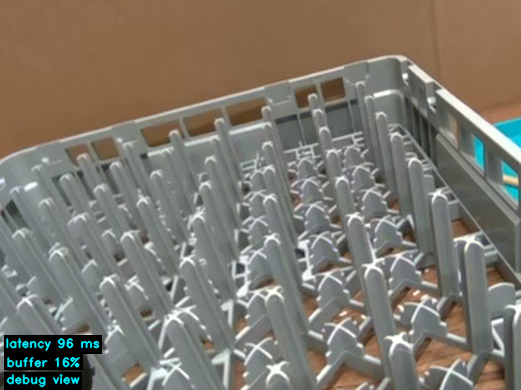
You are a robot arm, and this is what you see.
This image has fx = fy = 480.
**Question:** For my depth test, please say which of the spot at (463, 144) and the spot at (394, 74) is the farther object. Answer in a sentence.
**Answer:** The spot at (394, 74) is more distant.

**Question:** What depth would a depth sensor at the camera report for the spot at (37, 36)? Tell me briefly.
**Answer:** About 0.583 metres from the camera.

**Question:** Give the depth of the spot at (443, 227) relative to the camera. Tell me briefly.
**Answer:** Approximately 0.282 metres.

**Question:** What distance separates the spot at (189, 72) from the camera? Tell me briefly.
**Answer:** Estimated at 0.589 metres.

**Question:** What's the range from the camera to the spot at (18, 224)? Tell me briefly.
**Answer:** Around 0.573 metres.

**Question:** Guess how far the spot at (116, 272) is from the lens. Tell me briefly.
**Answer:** Looks like 0.432 metres.

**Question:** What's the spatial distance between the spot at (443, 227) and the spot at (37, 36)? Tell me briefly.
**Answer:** Estimated: 0.518 metres.

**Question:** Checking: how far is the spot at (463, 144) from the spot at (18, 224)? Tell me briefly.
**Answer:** Close to 0.487 metres.

